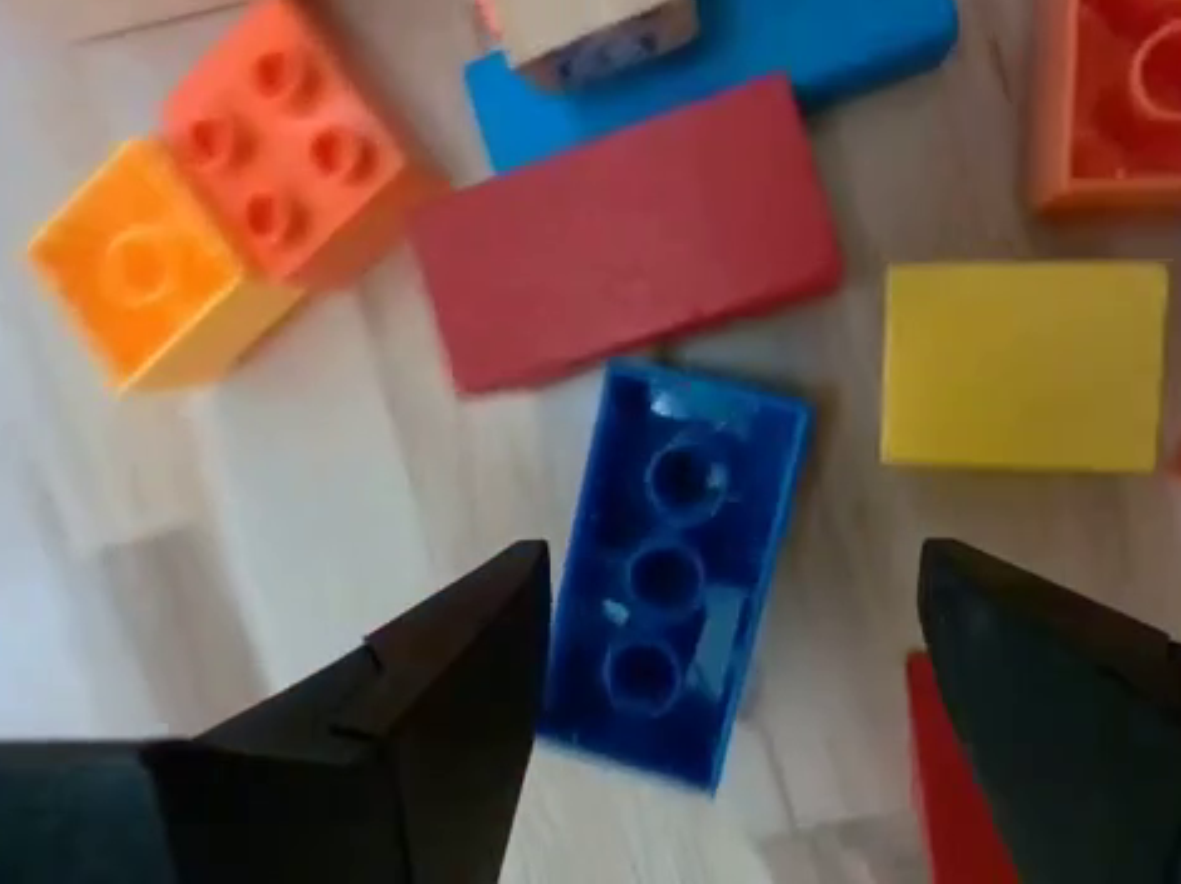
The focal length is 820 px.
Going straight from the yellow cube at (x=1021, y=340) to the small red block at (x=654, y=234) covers 2 in.
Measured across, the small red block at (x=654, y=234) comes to 1 in.
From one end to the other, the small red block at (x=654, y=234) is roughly 2 in.
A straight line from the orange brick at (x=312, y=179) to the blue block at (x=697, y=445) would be 3 in long.
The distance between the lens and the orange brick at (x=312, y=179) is 5 in.
